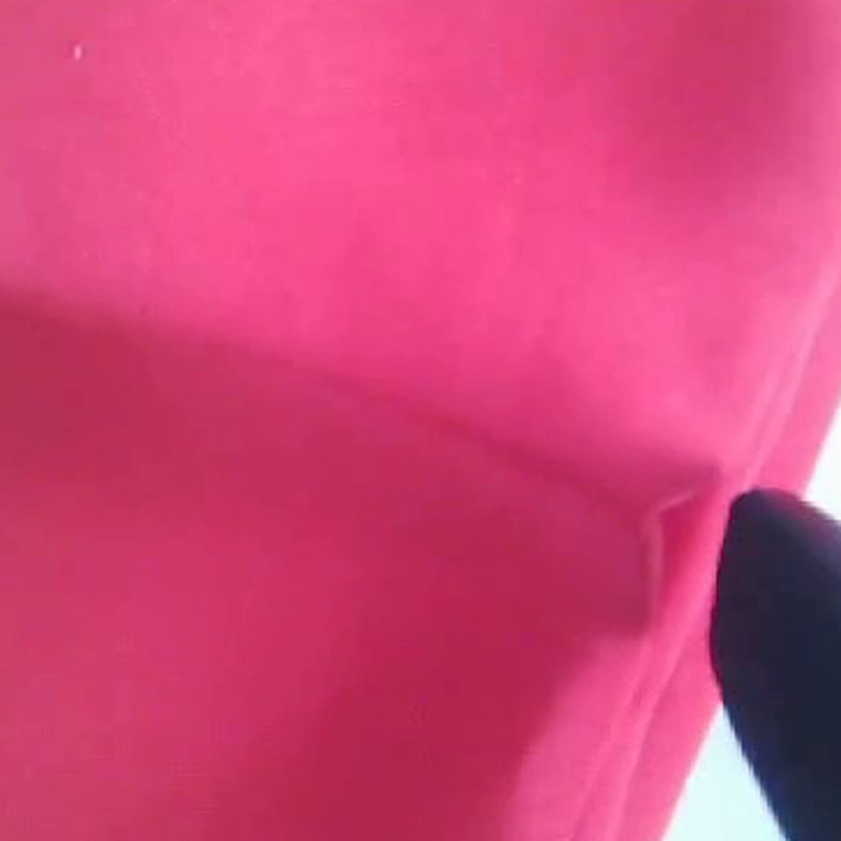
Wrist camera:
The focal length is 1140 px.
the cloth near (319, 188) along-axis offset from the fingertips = 3 cm
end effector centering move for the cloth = left by 0 cm, up by 3 cm
